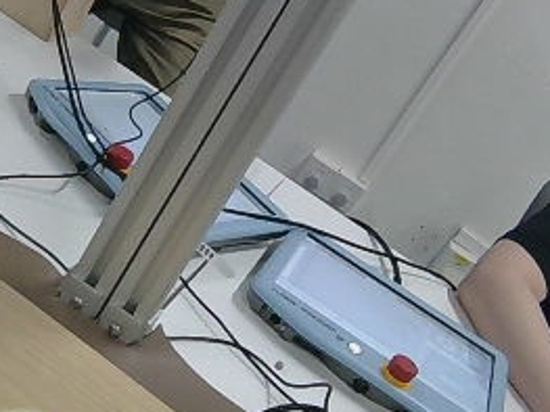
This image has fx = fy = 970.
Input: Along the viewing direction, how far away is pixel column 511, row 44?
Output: About 241.5 cm
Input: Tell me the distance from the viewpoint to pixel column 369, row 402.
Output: About 97.9 cm
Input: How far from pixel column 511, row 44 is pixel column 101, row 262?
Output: About 195.5 cm
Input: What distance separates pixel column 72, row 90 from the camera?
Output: About 108.8 cm
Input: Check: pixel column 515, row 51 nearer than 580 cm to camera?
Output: Yes
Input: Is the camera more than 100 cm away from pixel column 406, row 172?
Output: Yes
